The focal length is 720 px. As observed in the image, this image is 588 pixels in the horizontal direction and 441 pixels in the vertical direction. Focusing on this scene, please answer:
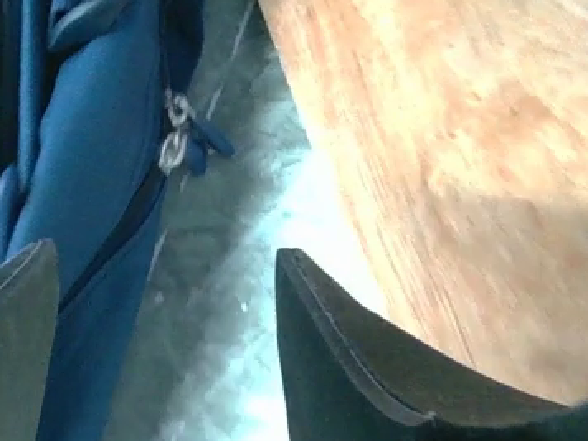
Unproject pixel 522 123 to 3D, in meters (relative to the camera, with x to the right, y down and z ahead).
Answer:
(0.063, -0.028, 0.209)

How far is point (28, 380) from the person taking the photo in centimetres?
11.9

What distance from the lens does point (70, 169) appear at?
0.198 meters

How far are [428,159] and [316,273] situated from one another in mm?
101

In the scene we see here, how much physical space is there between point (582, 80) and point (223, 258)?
127mm

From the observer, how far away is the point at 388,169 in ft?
0.733

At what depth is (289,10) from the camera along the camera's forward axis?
249 mm

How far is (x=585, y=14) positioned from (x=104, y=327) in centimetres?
16.2

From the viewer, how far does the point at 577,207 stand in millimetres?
200

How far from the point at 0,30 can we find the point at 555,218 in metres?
0.171

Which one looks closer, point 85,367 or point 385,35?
point 85,367

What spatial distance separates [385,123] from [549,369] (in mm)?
83

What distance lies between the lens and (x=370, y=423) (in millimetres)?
71

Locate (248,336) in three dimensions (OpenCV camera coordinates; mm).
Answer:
(-16, 39, 247)

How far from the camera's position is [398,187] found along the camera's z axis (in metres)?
0.221

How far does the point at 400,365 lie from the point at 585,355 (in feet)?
0.397

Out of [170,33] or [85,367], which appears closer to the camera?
[85,367]

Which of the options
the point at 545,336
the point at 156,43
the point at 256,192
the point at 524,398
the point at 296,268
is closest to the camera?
the point at 524,398

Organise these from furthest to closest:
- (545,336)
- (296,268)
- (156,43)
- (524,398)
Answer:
(156,43) → (545,336) → (296,268) → (524,398)

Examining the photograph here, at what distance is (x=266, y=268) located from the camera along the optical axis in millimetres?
249

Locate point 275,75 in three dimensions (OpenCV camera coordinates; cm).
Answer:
(-0.7, -5.3, 26.1)

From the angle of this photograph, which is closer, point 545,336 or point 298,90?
point 545,336

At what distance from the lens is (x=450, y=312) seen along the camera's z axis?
208 mm
